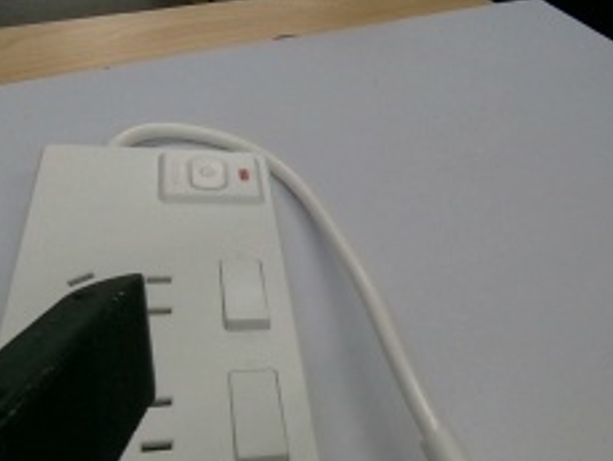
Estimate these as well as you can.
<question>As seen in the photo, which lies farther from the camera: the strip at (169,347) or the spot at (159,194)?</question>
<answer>Farther: the spot at (159,194)</answer>
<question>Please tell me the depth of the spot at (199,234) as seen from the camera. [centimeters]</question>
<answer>Roughly 20.4 cm from the viewpoint.</answer>
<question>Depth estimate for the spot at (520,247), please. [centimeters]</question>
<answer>Depth: 26.5 cm.</answer>
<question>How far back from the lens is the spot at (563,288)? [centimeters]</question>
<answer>The camera is 25.1 cm from the spot at (563,288).</answer>
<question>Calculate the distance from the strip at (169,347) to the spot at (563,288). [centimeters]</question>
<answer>Estimated: 17.4 cm.</answer>
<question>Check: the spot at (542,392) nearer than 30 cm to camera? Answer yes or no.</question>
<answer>yes</answer>
